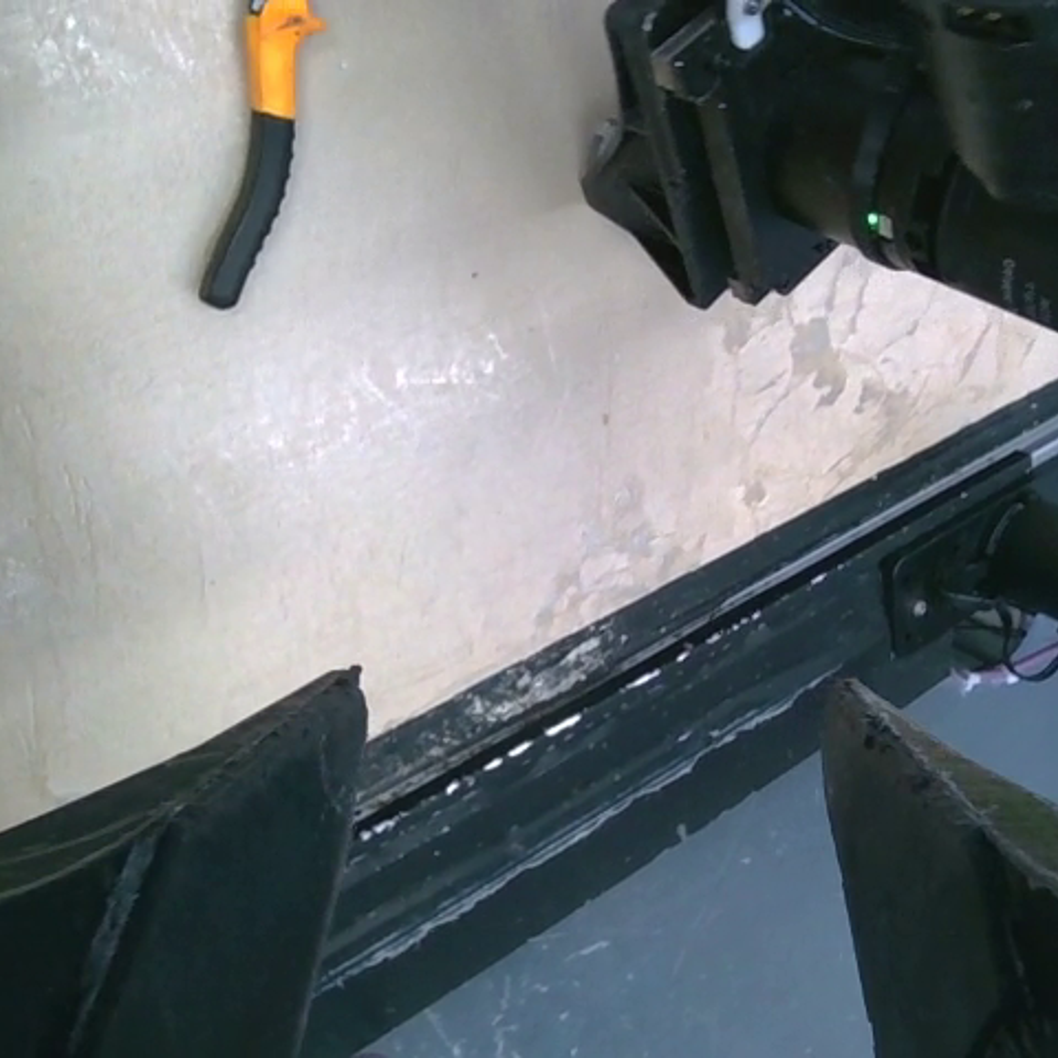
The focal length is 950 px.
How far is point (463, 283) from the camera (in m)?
0.34
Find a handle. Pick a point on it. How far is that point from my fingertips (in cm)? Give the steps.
Where the fingertips would meet: pixel (593, 693), depth ~ 14.8 cm
Handle: pixel (270, 142), depth ~ 27.7 cm
Ahead = object depth - fingertip depth = 27.7 - 14.8 = 12.9 cm
Right of the fingertips ~ -10.3 cm
Down from the fingertips ~ -14.1 cm
Straight-line distance = sqrt(ahead**2 + right**2 + down**2) = sqrt(12.9**2 + (-10.3)**2 + (-14.1)**2) = 21.7 cm
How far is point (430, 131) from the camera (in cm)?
31.6
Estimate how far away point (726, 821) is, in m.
0.52
